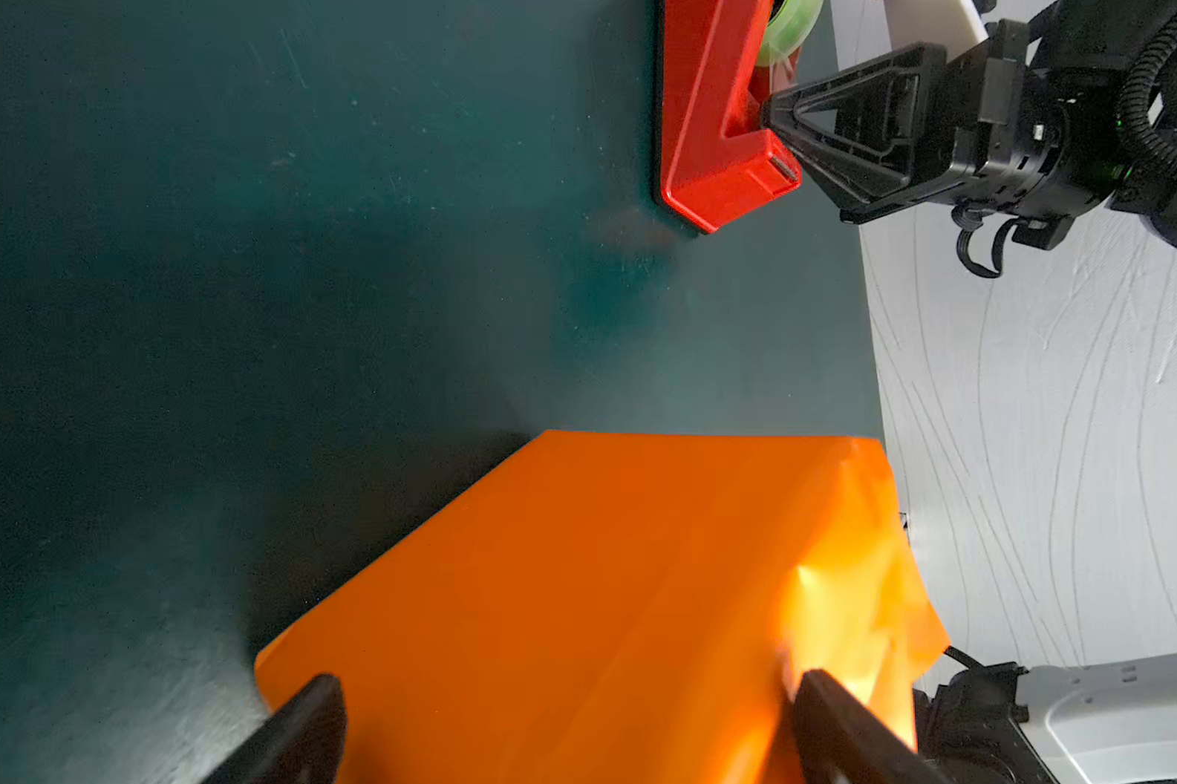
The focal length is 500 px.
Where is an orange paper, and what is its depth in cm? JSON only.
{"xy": [555, 611], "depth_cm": 11.6}
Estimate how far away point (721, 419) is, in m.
0.33
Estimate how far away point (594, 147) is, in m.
0.25
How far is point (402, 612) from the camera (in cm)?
13.5
